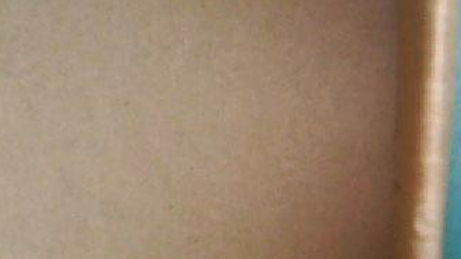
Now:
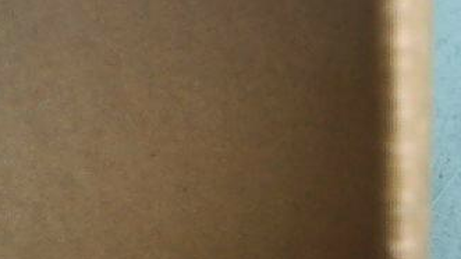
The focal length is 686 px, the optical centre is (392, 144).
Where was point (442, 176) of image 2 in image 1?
out of view
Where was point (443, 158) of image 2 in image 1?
out of view
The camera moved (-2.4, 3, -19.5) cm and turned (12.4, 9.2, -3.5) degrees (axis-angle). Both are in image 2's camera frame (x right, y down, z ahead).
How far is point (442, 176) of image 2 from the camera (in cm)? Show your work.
Same point in image 1: out of view, so can't triangulate
Depth by eye: about 36.2 cm
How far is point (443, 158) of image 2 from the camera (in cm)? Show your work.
Same point in image 1: out of view, so can't triangulate
Depth by eye: about 36.4 cm
